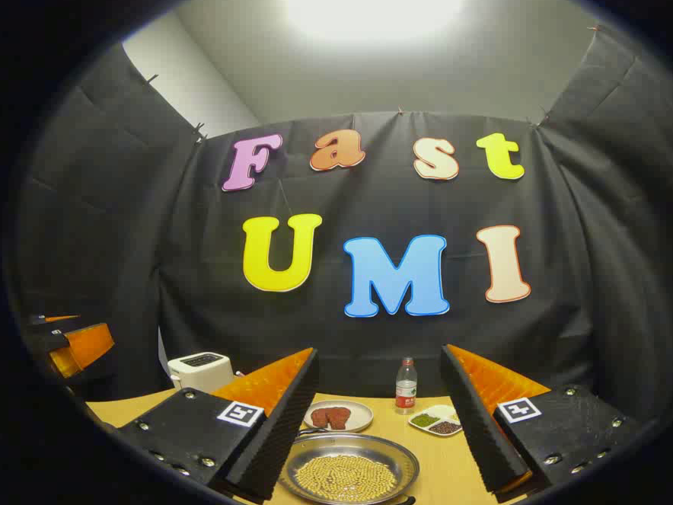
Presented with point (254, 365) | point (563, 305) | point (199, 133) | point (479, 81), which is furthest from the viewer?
point (479, 81)

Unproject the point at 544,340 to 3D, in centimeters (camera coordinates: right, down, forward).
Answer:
(68.9, 35.4, 54.8)

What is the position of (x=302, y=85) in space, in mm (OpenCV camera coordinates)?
(-418, -1832, 1845)

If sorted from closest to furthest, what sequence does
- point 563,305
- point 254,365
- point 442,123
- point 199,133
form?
point 563,305
point 254,365
point 442,123
point 199,133

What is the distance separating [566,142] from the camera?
60.9 centimetres

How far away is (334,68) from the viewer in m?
1.617

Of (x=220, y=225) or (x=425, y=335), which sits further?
(x=220, y=225)

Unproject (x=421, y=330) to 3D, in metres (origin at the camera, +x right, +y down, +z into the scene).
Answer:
(0.269, 0.290, 0.722)

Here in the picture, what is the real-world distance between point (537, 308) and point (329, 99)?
2.591 metres

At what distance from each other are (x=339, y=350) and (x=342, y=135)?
103.3 cm

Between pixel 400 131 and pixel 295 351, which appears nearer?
pixel 295 351

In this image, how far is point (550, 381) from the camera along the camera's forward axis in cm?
48.4

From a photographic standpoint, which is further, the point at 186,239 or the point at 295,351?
the point at 186,239

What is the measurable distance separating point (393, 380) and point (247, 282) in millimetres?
660

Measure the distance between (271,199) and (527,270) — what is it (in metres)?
1.037

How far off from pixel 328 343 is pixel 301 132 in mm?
1089

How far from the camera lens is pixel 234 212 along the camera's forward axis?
0.986 m

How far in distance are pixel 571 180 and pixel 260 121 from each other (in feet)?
9.854

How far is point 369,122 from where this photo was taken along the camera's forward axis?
3.388ft

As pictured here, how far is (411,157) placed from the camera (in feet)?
2.978

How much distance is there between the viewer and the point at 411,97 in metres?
1.860

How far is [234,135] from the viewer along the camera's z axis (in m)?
1.108

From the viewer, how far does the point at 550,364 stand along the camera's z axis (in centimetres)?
51.0
